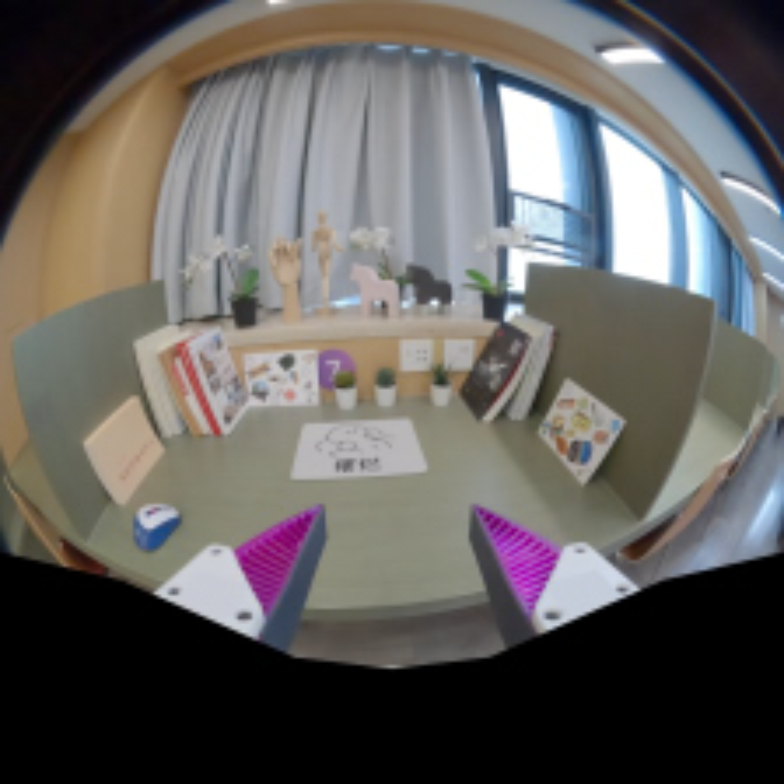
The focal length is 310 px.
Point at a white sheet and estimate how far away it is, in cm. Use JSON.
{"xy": [358, 449], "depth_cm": 62.8}
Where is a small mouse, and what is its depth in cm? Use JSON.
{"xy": [159, 526], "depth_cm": 34.2}
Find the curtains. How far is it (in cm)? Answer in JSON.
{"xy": [334, 159], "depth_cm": 89.2}
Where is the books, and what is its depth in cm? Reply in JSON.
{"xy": [197, 376], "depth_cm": 58.8}
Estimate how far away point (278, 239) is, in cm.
70.4
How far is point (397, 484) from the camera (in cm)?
52.8
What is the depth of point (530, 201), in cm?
115.4
